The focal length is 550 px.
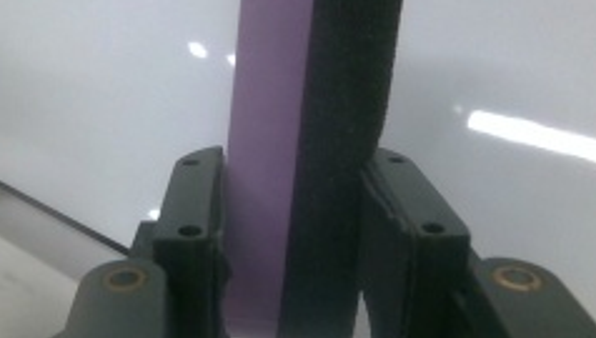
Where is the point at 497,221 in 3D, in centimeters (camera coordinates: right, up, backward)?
(6.1, -1.6, -17.5)

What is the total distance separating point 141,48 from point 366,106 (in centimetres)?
16.0

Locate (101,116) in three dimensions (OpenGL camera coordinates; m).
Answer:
(-0.084, 0.022, -0.223)

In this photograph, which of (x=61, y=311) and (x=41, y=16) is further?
(x=41, y=16)

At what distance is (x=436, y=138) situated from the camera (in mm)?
185

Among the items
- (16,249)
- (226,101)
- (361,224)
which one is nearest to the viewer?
(361,224)

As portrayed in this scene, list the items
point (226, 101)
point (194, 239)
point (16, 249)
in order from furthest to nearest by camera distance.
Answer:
point (16, 249)
point (226, 101)
point (194, 239)

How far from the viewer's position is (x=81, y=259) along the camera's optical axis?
23.9 cm

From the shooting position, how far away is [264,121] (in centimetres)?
8.9

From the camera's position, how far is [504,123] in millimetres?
180

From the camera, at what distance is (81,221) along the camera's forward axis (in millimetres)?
216

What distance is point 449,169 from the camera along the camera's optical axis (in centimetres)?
18.2

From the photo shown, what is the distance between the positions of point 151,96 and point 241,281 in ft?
0.471

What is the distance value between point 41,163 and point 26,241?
0.138ft

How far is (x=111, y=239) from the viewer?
0.691 ft

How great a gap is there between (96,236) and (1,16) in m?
0.129

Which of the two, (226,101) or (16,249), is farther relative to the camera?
(16,249)

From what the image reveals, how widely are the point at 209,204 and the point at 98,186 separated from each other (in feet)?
0.492

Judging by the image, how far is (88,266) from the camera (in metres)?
0.235

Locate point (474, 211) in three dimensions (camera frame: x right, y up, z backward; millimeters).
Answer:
(55, -13, -177)

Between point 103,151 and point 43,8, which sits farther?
point 43,8

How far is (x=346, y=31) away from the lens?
86 mm
